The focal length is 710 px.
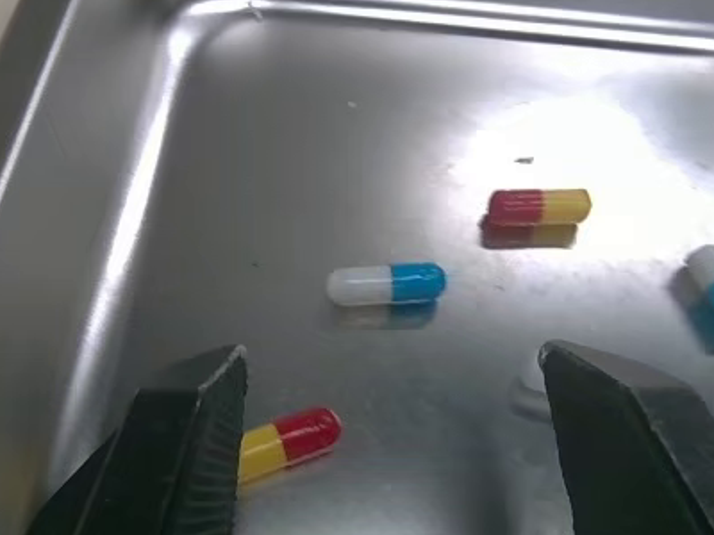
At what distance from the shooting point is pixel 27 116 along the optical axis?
12.2cm

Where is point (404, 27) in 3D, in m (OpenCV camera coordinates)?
(0.012, -0.059, 0.177)

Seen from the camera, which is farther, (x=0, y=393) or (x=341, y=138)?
(x=341, y=138)

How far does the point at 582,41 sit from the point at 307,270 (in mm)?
98

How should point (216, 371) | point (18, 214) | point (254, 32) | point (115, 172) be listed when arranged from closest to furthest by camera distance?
point (216, 371) → point (18, 214) → point (115, 172) → point (254, 32)

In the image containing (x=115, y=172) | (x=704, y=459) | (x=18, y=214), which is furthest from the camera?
(x=115, y=172)

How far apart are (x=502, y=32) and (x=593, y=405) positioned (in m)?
0.119

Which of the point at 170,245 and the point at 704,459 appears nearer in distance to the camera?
the point at 704,459

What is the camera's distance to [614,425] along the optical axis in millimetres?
78

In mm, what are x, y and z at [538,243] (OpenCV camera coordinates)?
(36, -5, 142)

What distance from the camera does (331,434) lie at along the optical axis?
11.3 centimetres

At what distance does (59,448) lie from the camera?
10.9 centimetres

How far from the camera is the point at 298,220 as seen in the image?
140mm

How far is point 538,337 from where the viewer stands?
0.129 m

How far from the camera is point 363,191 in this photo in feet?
0.479

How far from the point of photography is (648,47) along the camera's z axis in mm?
180

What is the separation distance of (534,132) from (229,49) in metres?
0.074

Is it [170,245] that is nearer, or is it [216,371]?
[216,371]

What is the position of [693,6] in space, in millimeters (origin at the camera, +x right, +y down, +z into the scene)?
(84, -66, 180)

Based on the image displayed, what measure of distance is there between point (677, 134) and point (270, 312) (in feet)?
0.339

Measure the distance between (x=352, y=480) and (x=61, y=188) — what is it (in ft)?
0.239

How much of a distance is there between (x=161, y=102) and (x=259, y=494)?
90 millimetres

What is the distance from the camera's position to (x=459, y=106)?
16.3 centimetres
